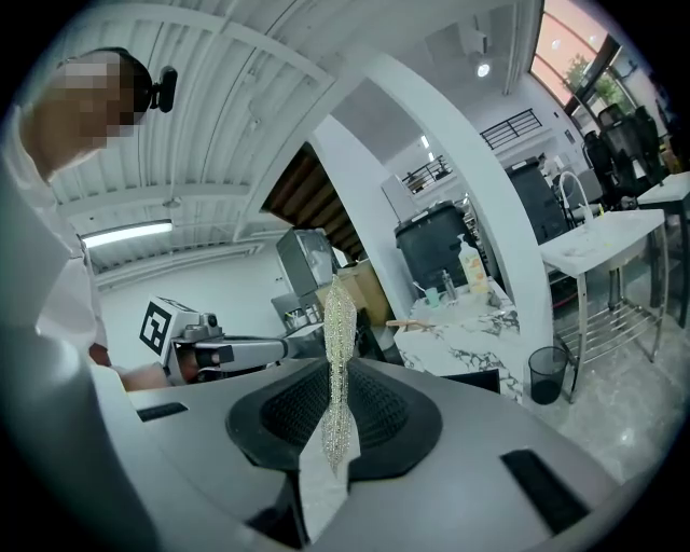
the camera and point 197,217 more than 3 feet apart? yes
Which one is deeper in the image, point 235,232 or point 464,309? point 235,232
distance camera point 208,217 6.9 feet
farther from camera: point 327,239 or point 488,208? point 327,239
